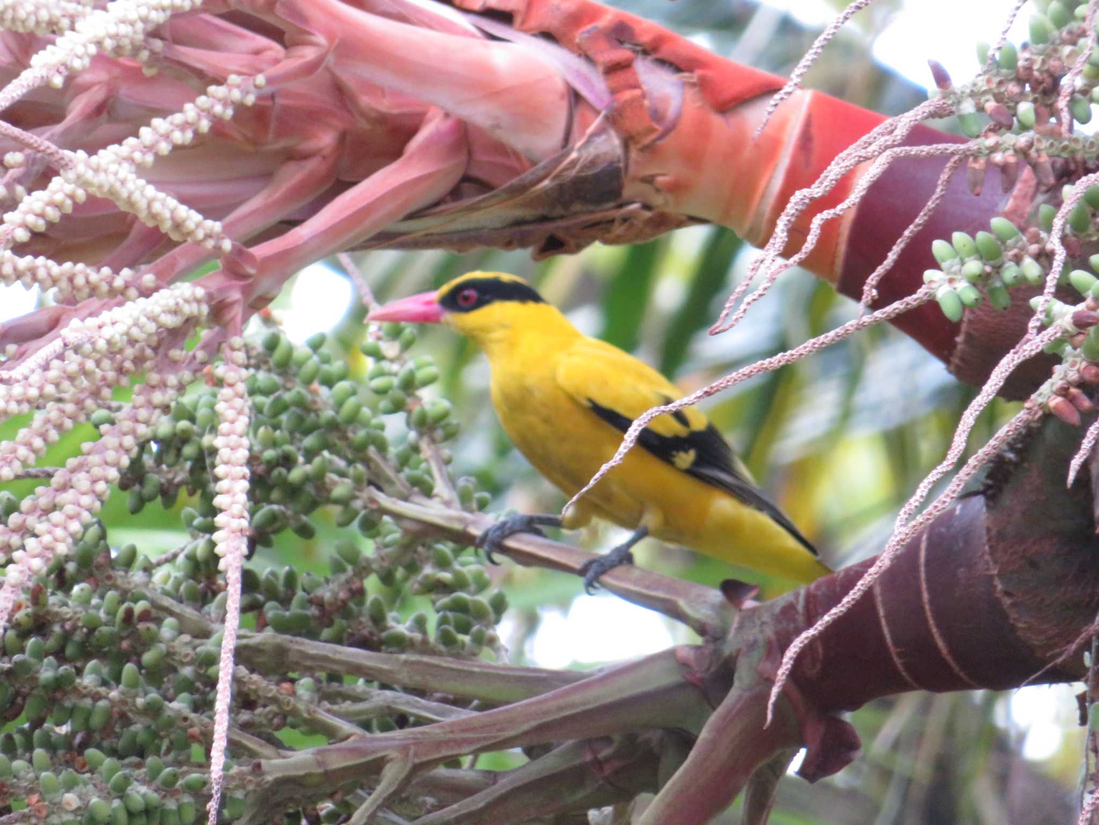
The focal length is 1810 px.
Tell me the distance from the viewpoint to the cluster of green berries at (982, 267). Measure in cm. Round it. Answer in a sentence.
The cluster of green berries at (982, 267) has a depth from the camera of 77 centimetres.
